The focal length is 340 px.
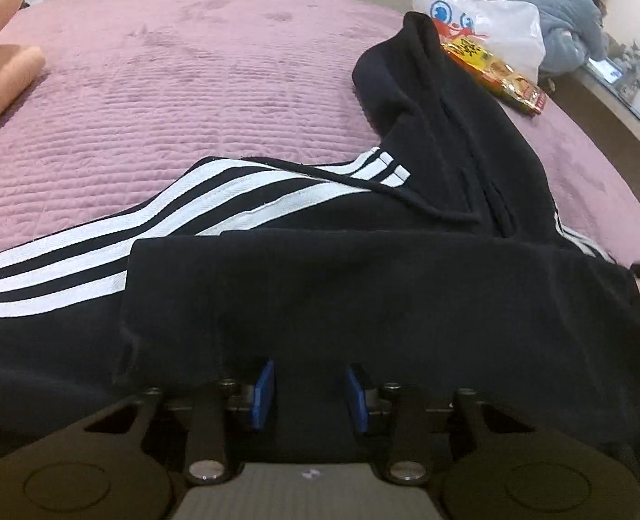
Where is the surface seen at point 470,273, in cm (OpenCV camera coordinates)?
(8.0, 0.6, 17.0)

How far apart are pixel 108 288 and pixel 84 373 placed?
0.135 ft

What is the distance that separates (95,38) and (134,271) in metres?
0.449

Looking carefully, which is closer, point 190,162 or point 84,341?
point 84,341

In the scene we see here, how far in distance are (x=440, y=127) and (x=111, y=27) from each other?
0.498 metres

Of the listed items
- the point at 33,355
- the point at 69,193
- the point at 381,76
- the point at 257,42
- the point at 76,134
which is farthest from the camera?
the point at 257,42

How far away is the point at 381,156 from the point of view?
23.9 centimetres

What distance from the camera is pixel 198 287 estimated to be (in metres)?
0.136

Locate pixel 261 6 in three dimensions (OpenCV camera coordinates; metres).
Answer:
(-0.111, -0.513, 0.540)

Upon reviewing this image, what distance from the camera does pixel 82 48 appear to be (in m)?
0.307

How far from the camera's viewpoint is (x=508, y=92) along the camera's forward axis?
1.680ft

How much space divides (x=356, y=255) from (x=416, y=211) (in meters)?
0.075

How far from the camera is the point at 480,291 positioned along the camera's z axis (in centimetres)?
16.8

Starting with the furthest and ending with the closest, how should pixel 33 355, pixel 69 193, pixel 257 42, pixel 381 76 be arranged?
pixel 257 42 > pixel 381 76 > pixel 69 193 > pixel 33 355

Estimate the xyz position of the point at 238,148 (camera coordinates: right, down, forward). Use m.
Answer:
(-0.055, -0.078, 0.224)

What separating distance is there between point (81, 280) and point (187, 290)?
0.058 m

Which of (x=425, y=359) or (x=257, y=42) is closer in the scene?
(x=425, y=359)

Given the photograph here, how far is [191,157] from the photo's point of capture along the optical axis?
0.208 meters

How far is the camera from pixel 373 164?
22.9 centimetres

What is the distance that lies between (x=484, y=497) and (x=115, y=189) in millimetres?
219

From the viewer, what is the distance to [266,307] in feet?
0.456

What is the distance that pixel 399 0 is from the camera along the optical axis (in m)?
1.224

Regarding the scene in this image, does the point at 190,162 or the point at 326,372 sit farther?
the point at 190,162
